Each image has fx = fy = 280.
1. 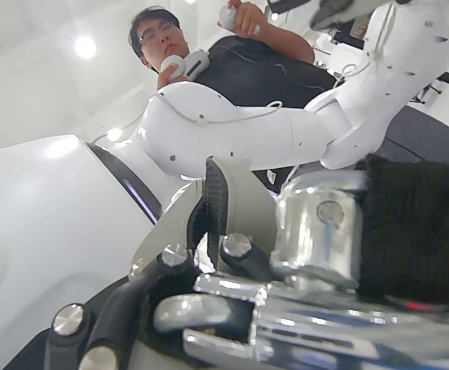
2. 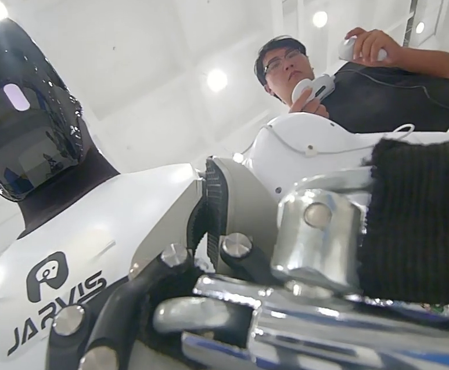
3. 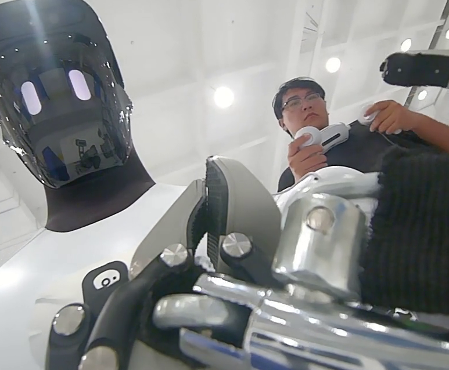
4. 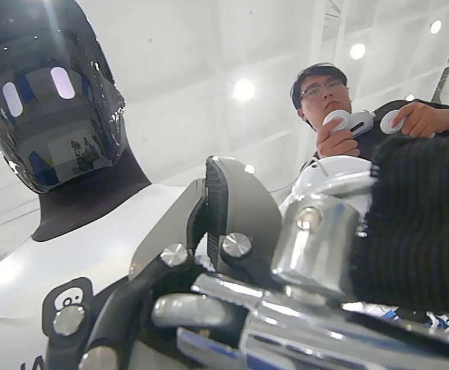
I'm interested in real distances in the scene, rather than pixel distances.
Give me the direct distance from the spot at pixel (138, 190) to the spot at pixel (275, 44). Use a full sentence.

Between the spot at pixel (138, 190) and the spot at pixel (275, 44), the distance is 3765 mm.

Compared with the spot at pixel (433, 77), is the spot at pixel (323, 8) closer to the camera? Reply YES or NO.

YES

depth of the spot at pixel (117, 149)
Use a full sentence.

Measured from the camera, the spot at pixel (117, 149) is 316 mm away.

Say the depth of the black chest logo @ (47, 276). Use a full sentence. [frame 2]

The black chest logo @ (47, 276) lies at roughly 185 mm from the camera.

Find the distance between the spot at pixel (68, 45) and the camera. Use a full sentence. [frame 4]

The camera is separated from the spot at pixel (68, 45) by 286 mm.

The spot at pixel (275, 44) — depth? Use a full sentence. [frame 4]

From the lens, the spot at pixel (275, 44) is about 3511 mm away.

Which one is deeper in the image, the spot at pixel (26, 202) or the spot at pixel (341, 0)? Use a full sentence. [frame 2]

Of the pair the spot at pixel (341, 0) and the spot at pixel (26, 202), the one farther out is the spot at pixel (341, 0).

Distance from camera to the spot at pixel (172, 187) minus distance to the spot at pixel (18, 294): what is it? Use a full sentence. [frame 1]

How much farther the spot at pixel (172, 187) is than the spot at pixel (18, 294) from the camera: 155 mm.

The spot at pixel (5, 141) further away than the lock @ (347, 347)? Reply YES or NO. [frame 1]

YES

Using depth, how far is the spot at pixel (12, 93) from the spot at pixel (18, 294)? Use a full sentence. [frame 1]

The straight-line distance between the spot at pixel (12, 93) and the spot at pixel (18, 294) is 3794 mm.

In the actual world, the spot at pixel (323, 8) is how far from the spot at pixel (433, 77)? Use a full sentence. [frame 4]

The spot at pixel (323, 8) and the spot at pixel (433, 77) sit about 2298 mm from each other.

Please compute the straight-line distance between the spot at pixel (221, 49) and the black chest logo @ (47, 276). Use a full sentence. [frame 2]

The spot at pixel (221, 49) and the black chest logo @ (47, 276) sit about 3811 mm from each other.

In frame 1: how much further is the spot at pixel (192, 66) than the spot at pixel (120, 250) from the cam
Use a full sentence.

Relative to the spot at pixel (120, 250), the spot at pixel (192, 66) is further back by 639 mm.

